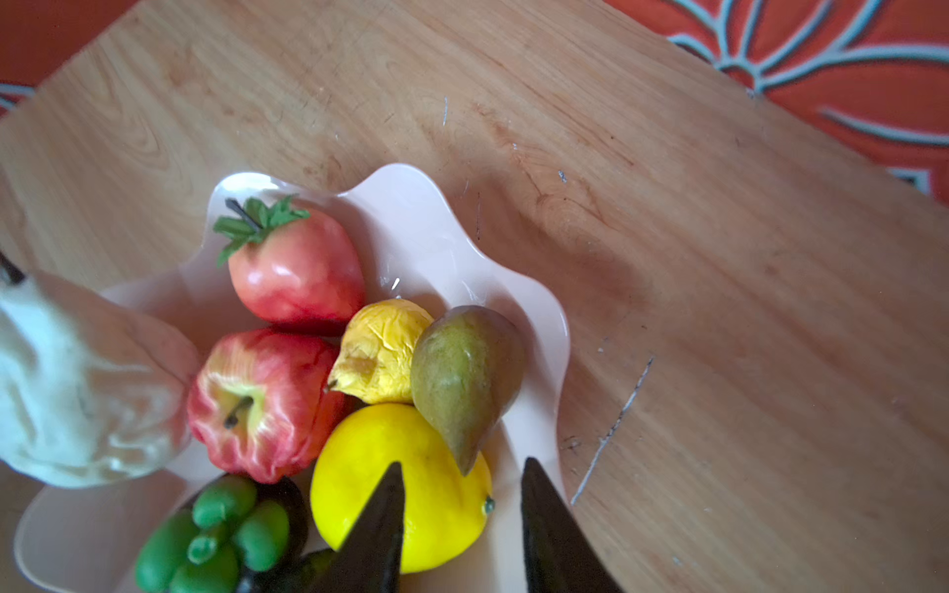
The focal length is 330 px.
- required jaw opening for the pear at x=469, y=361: 4 cm
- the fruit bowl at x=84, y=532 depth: 16 cm
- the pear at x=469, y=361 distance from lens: 13 cm
